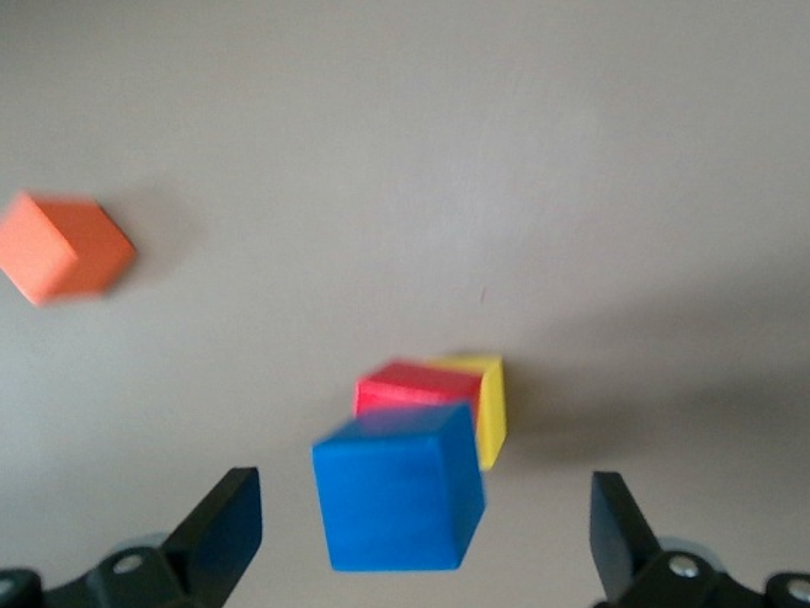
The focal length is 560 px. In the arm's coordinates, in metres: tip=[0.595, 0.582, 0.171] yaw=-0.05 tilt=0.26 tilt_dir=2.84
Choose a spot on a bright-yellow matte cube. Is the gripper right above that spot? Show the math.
Bright-yellow matte cube: at (489, 365)
Where the gripper would land: (522, 368)
Offset right in the picture ≈ -0.014 m
Offset up in the picture ≈ 0.005 m
Picture right, in the arm's axes = (cos(yaw), sin(yaw)) = (cos(-0.05), sin(-0.05)) = (0.999, -0.050)
Picture up, in the arm's axes = (-sin(yaw), cos(yaw)) = (0.050, 0.999)
Move = offset right × picture right + offset up × picture up = -0.014 × (0.999, -0.050) + 0.005 × (0.050, 0.999) = (-0.014, 0.006) m
Target = tip + move = (0.595, 0.582) + (-0.014, 0.006) = (0.581, 0.588) m
Length of the move = √((-0.014)² + 0.006²) = 0.015 m
Lined up (within 0.02 m)? 0.015 < 0.02, so yes
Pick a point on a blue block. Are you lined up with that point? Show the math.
Blue block: at (399, 476)
Where the gripper would land: (522, 368)
Offset right in the picture ≈ -0.022 m
Offset up in the picture ≈ -0.012 m
Picture right, in the arm's axes = (cos(yaw), sin(yaw)) = (cos(-0.05), sin(-0.05)) = (0.999, -0.050)
Picture up, in the arm's axes = (-sin(yaw), cos(yaw)) = (0.050, 0.999)
Move = offset right × picture right + offset up × picture up = -0.022 × (0.999, -0.050) + (-0.012) × (0.050, 0.999) = (-0.023, -0.011) m
Target = tip + move = (0.595, 0.582) + (-0.023, -0.011) = (0.572, 0.571) m
Length of the move = √((-0.023)² + (-0.011)²) = 0.025 m
Lined up (within 0.02 m)? 0.025 ≥ 0.02, so no
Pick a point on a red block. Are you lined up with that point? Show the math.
Red block: at (402, 384)
Where the gripper would land: (522, 368)
Offset right in the picture ≈ -0.042 m
Offset up in the picture ≈ 0.007 m (as if seen from straight overhead; perspective puts the point's pixel below the landing spot)
Picture right, in the arm's axes = (cos(yaw), sin(yaw)) = (cos(-0.05), sin(-0.05)) = (0.999, -0.050)
Picture up, in the arm's axes = (-sin(yaw), cos(yaw)) = (0.050, 0.999)
Move = offset right × picture right + offset up × picture up = -0.042 × (0.999, -0.050) + 0.007 × (0.050, 0.999) = (-0.042, 0.009) m
Target = tip + move = (0.595, 0.582) + (-0.042, 0.009) = (0.553, 0.591) m
Length of the move = √((-0.042)² + 0.009²) = 0.043 m
Lined up (within 0.02 m)? 0.043 ≥ 0.02, so no
